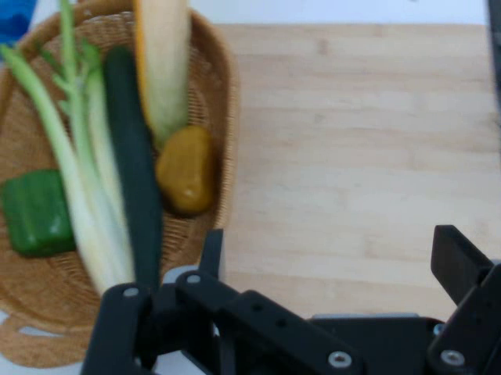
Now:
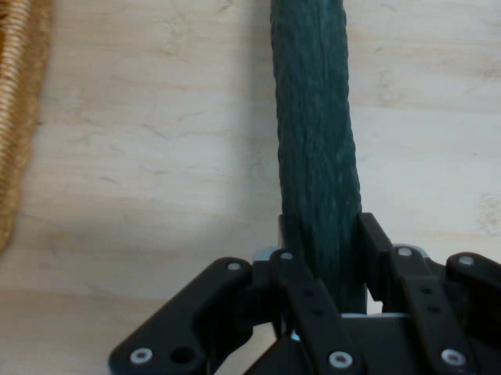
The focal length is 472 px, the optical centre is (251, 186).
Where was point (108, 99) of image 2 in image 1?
[259, 171]
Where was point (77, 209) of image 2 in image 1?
[246, 230]
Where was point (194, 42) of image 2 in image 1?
[304, 139]
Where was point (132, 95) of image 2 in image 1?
[272, 169]
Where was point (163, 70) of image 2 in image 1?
[288, 155]
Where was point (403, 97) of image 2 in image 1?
[426, 165]
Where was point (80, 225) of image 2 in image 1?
[248, 238]
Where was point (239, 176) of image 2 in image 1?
[333, 210]
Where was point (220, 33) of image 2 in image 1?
[318, 134]
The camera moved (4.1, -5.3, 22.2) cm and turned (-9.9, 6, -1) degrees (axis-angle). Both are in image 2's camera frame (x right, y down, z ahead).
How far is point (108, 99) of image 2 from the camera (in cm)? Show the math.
In image 1: (259, 171)
Lens distortion: small
Corrected for the turn = (259, 171) rotated by (9.9, -6, 1) degrees = (210, 88)
Parallax in x = 210 - 108 = 102 px
Pixels from centre = 210 - 251 = -41 px
Depth = (focal length * move right - pixels from centre * move ahead) / parallax = (472 * 4.1 - (-41) * 22.2) / 102 = (1935.2 - (-910.2)) / 102 = 2845.4 / 102 = 27.9 cm
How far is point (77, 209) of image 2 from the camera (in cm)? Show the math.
In image 1: (246, 230)
Lens distortion: small
Corrected for the turn = (246, 230) rotated by (9.9, -6, 1) degrees = (196, 148)
Parallax in x = 196 - 77 = 119 px
Pixels from centre = 196 - 251 = -55 px
Depth = (focal length * move right - pixels from centre * move ahead) / parallax = (472 * 4.1 - (-55) * 22.2) / 119 = (1935.2 - (-1221)) / 119 = 3156.2 / 119 = 26.5 cm
